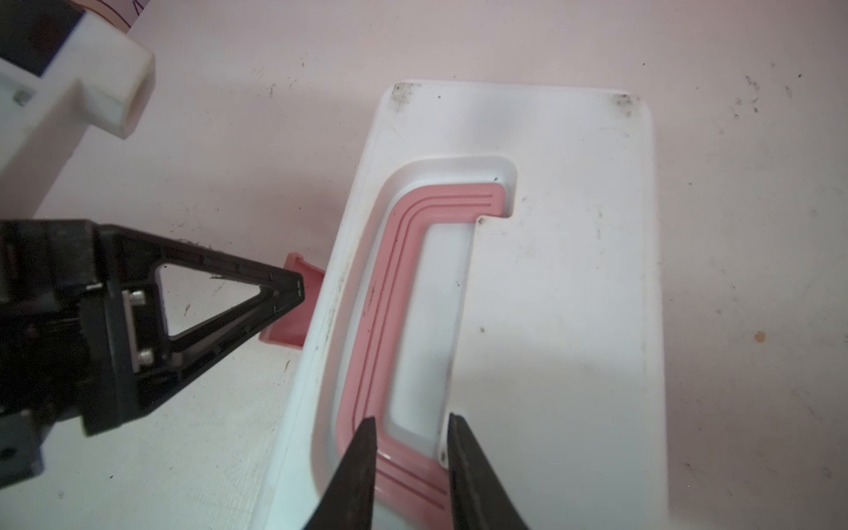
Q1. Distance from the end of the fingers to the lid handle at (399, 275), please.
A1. Around 2.6 inches

